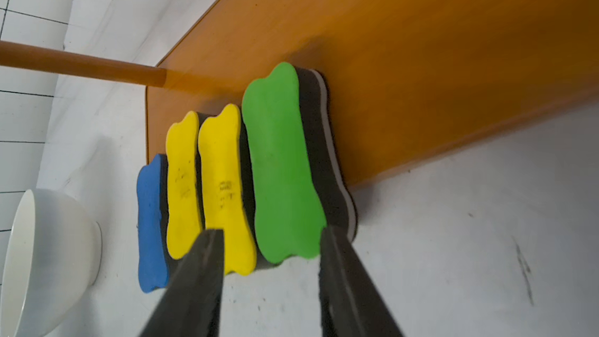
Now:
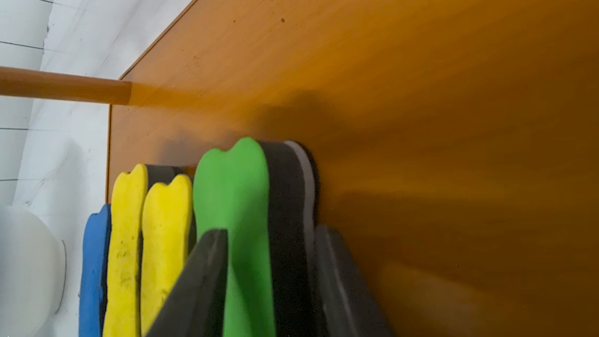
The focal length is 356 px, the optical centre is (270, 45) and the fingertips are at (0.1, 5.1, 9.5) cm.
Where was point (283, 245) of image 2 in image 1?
[310, 124]
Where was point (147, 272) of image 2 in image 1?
[206, 176]
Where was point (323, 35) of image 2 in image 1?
[322, 1]
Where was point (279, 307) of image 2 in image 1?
[311, 155]
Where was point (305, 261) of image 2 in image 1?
[323, 133]
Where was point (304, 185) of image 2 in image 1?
[320, 90]
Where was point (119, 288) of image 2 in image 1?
[179, 200]
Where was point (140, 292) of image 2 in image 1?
[201, 192]
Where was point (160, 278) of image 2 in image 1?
[218, 175]
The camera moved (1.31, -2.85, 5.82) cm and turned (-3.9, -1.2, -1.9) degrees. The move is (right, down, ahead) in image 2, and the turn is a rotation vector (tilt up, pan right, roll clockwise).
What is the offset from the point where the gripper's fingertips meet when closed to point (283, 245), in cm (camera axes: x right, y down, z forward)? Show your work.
In image 1: (310, 124)
Lens distortion: small
Corrected for the turn = (310, 124) rotated by (3.9, 1.2, 1.9) degrees = (315, 100)
Parallax in y = 100 - 245 = -145 px
Pixels from centre = 100 - 45 = 55 px
Depth = (focal length * move down - pixels from centre * move ahead) / parallax = (356 * (-2.85) - 55 * 5.82) / (-145) = (-1014.6 - 320.1) / (-145) = -1334.7 / (-145) = 9.2 cm
Right of the camera ≈ 0.3 cm
Down from the camera ≈ 4.8 cm
From the fingertips = (right, down, depth) - fingertips = (0.3, 4.8, 9.2) - (0.1, 5.1, 9.5) = (0.2, -0.3, -0.3) cm
Would closing now pinch that exact spot? yes
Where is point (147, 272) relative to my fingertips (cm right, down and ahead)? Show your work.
In image 1: (206, 176)
Lens distortion: small
Corrected for the turn = (206, 176) rotated by (3.9, 1.2, 1.9) degrees = (211, 147)
Parallax in y = 147 - 272 = -125 px
Pixels from centre = 147 - 45 = 102 px
Depth = (focal length * move down - pixels from centre * move ahead) / parallax = (356 * (-2.85) - 102 * 5.82) / (-125) = (-1014.6 - 593.64) / (-125) = -1608.24 / (-125) = 12.9 cm
Right of the camera ≈ -4.4 cm
Down from the camera ≈ 7.7 cm
From the fingertips = (right, down, depth) - fingertips = (-4.4, 7.7, 12.9) - (0.1, 5.1, 9.5) = (-4.5, 2.6, 3.4) cm
Would closing now pinch that exact spot? no
